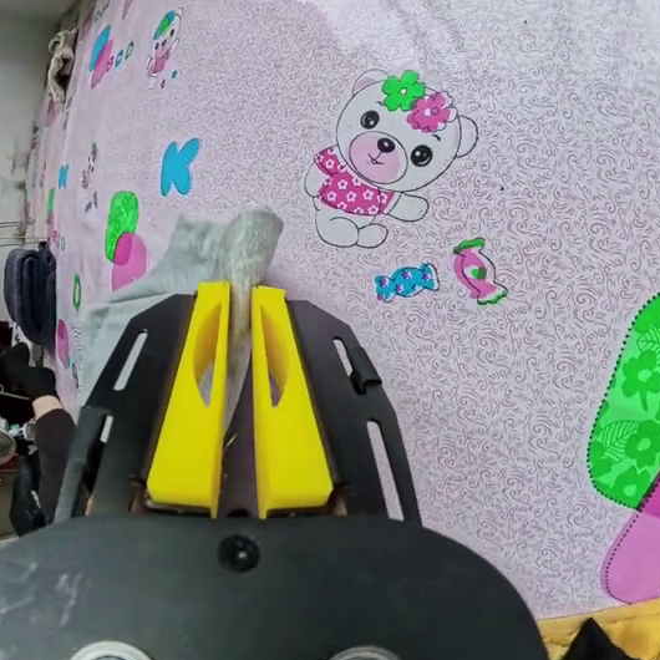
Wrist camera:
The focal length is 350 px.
Please report the distance between the lens and the surface at <506, 41>.
24.0 centimetres
please estimate depth for the surface at <405, 19>
28.5 centimetres
Please tell me the depth of the surface at <160, 50> as seen from the camera.
55.8 centimetres
Estimate how far from the lens the surface at <100, 111> is.
78.1 centimetres
which is nearer, the surface at <300, 29> or the surface at <465, 112>
the surface at <465, 112>
Distance, the surface at <160, 50> to the surface at <465, 112>?
71.3 centimetres
Depth to the surface at <62, 391>, please.
113.4 centimetres
How long would a straight line from the surface at <300, 29> to the surface at <405, 19> be?
15.8 centimetres
